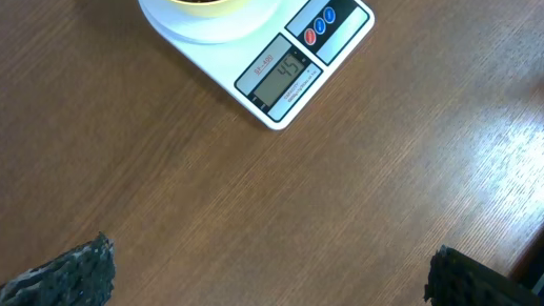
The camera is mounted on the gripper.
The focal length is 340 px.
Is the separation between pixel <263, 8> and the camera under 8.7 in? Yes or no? no
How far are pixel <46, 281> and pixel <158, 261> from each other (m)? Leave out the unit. 0.264
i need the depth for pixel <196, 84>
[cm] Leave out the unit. 33.6
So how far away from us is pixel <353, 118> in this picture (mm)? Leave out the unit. 332
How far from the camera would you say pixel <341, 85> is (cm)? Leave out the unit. 33.5
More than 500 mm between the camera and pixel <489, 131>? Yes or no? no
